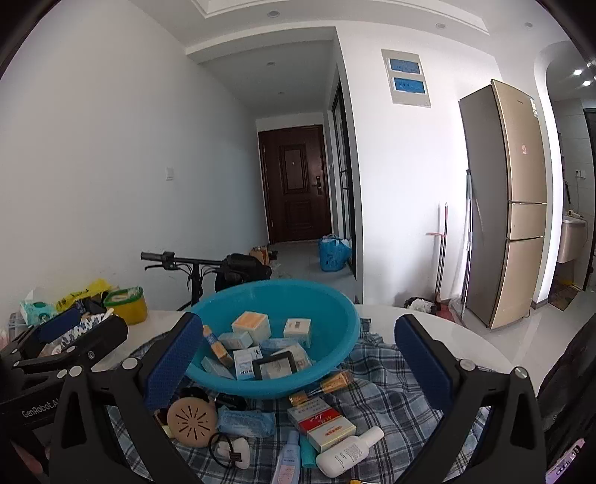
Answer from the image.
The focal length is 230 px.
<question>Depth comparison between point [443, 131] and point [259, 194]: which is farther?</question>
<answer>Point [259, 194].</answer>
<question>How far into the scene is point [456, 166], counting from the camera?</question>
<answer>4.5ft.</answer>
<question>Can you tell me which is farther away, point [315, 96] or point [304, 85]?</question>
<answer>Point [315, 96].</answer>
<question>Tell me the distance from the viewpoint to point [269, 80].</question>
<answer>7.5ft.</answer>
<question>How far away from the viewer does point [211, 333] sit?</question>
<answer>1.3ft.</answer>
